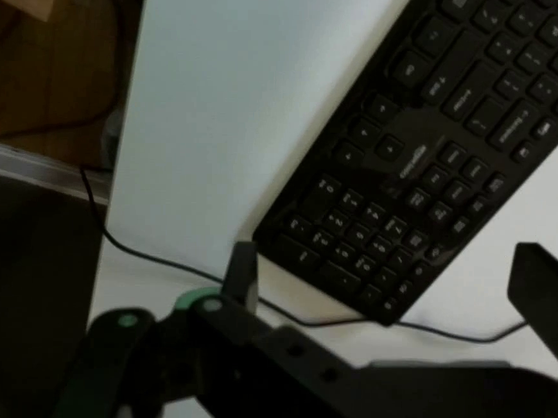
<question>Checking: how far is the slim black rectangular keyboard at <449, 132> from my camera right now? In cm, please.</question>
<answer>roughly 30.8 cm</answer>
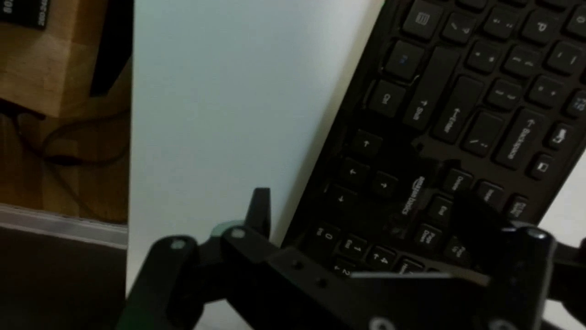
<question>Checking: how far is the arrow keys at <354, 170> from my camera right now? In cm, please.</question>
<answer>roughly 21.0 cm</answer>
